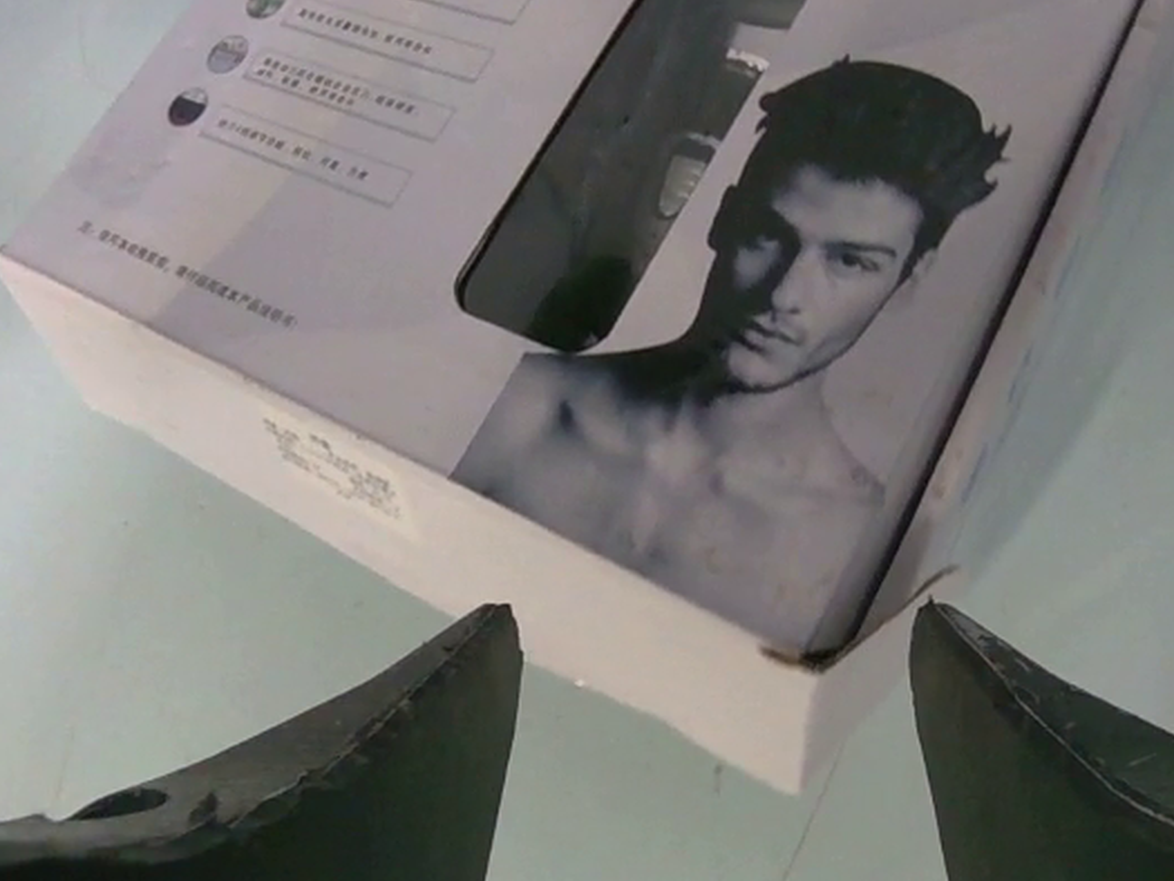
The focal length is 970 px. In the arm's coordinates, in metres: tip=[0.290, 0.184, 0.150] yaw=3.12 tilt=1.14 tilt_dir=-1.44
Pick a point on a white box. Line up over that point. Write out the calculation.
White box: at (238, 264)
Where the gripper would land: (787, 649)
Gap right in the image ≈ -0.148 m
Gap up in the image ≈ 0.106 m
Image right, in the arm's axes = (cos(yaw), sin(yaw)) = (cos(3.12), sin(3.12)) = (-1.000, 0.022)
Image up, in the arm's axes = (-sin(yaw), cos(yaw)) = (-0.022, -1.000)
Move = gap right × image right + gap up × image up = -0.148 × (-1.000, 0.022) + 0.106 × (-0.022, -1.000) = (0.146, -0.109) m
Goal = tip + move = (0.290, 0.184) + (0.146, -0.109) = (0.436, 0.075) m
Distance to move = √(0.146² + (-0.109)²) = 0.182 m
Lined up before the move (within 0.02 m)? 0.182 ≥ 0.02, so no
